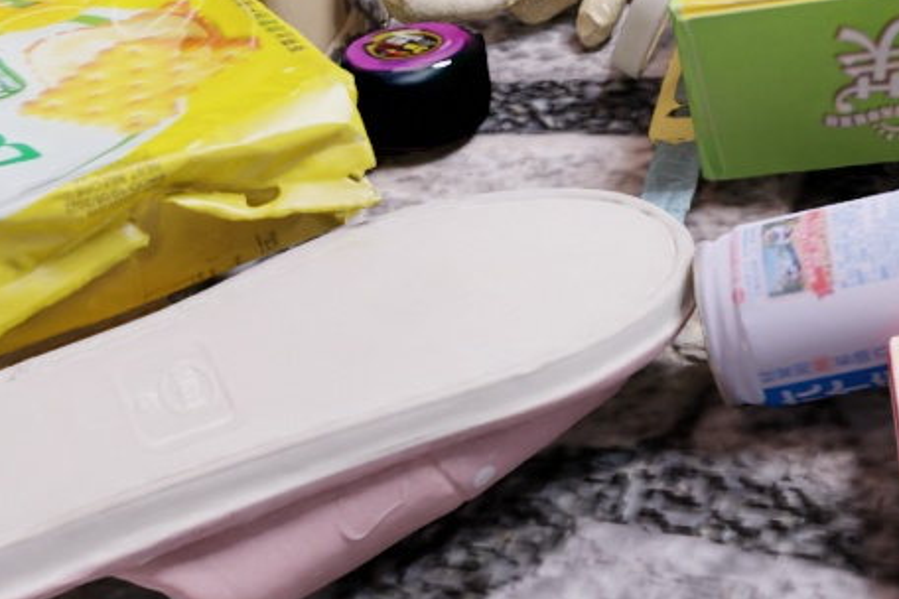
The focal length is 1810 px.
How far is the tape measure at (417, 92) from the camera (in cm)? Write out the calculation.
Edge pixels: (341, 63), (488, 63)
Real span ≈ 5.6 cm
Span in pixels = 488 − 341 = 147 px
Depth = focal length × real span ÷ span in pixels = 1810 × 5.6 ÷ 147 = 69.0 cm
